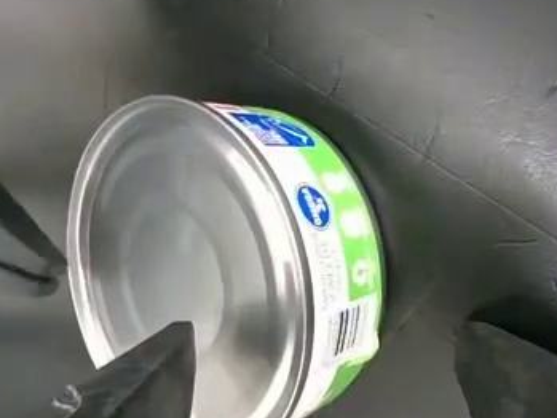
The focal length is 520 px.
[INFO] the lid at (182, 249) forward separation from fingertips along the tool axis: 0.6 in
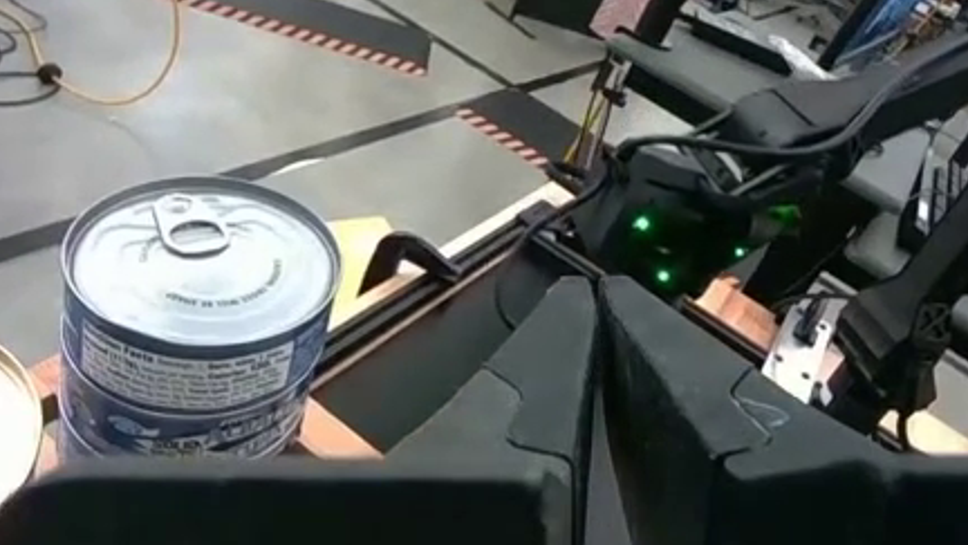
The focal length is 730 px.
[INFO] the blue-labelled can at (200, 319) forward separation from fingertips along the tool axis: 3.7 in
